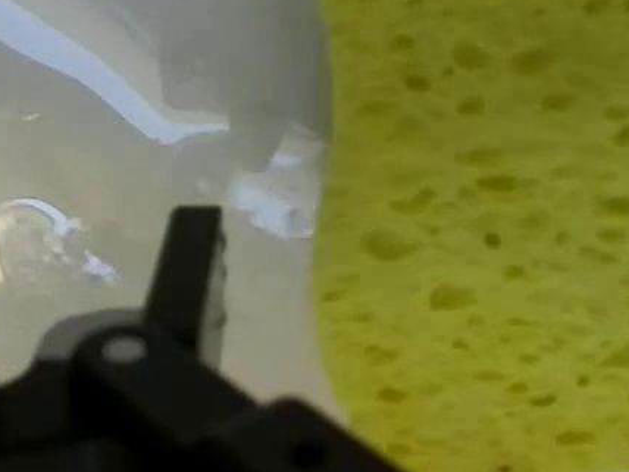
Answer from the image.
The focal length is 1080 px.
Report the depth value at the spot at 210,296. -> Approximately 5.5 inches.
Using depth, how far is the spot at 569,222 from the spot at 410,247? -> Approximately 0.9 inches.
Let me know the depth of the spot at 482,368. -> Approximately 6.7 inches.
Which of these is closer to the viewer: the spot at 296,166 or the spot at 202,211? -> The spot at 202,211.
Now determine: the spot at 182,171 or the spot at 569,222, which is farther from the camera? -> The spot at 182,171.
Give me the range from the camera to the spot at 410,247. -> Approximately 6.5 inches.
